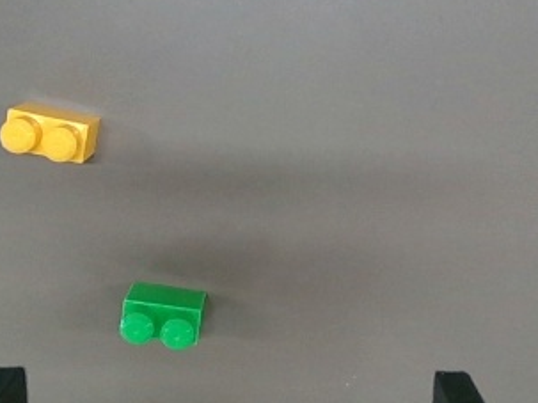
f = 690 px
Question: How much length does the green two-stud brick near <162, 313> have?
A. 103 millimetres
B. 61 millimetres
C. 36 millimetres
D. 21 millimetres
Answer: B

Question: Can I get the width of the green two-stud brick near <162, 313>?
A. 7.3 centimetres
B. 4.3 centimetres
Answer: B

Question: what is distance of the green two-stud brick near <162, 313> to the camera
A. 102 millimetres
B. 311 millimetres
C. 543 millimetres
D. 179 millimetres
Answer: C

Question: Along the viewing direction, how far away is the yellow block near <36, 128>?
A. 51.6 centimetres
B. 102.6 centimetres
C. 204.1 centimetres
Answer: A

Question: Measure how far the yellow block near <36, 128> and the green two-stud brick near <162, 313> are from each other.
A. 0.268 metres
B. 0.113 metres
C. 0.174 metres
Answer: C

